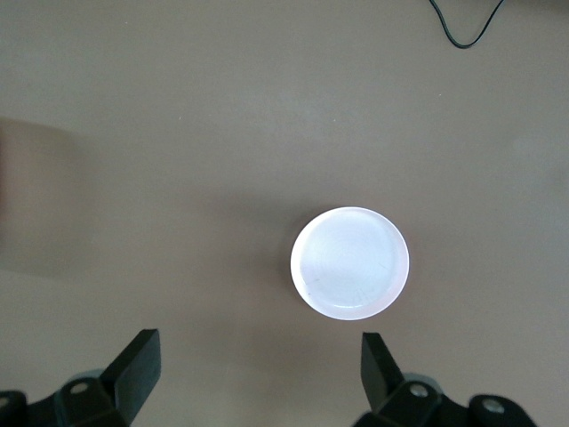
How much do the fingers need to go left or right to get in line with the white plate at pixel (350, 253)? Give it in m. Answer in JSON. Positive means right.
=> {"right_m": 0.117}
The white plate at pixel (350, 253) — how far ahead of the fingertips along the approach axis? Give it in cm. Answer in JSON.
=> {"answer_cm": 38.5}
